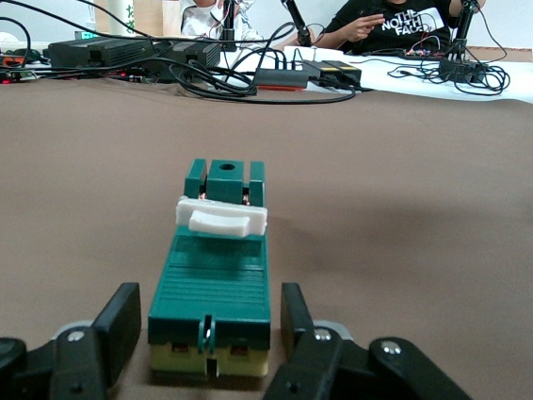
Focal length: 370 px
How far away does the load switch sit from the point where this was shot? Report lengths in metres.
0.148 m.
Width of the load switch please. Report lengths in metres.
0.043 m.
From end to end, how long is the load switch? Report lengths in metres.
0.100 m.
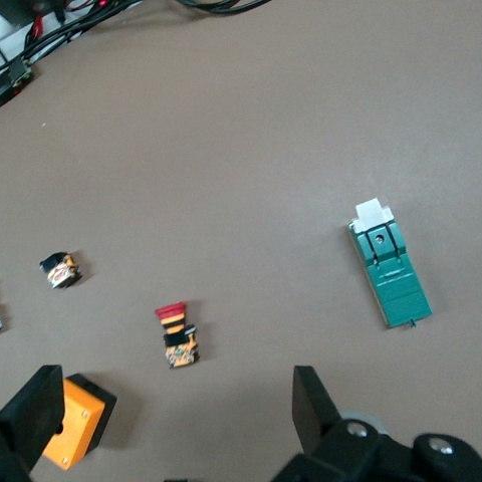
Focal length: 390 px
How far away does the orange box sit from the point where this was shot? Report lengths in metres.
0.459 m.
